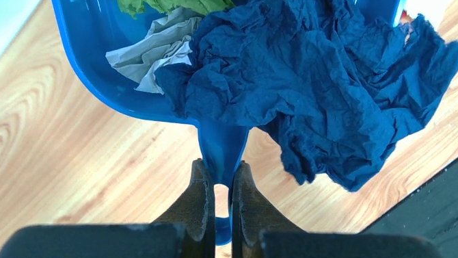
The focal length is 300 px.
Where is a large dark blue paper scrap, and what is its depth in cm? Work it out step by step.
Pixel: (304, 73)
Opposite edges: (229, 10), (399, 139)
Size in the image = √((399 - 229)² + (139 - 10)²) = 213 px
True size ≈ 7.4 cm
Depth = focal length · true size / size in the image = 300 · 7.4 / 213 = 10.4 cm
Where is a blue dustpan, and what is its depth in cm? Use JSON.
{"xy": [98, 30], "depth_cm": 11.6}
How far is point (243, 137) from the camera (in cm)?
12.2
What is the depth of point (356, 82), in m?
0.097
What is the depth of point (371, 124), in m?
0.095
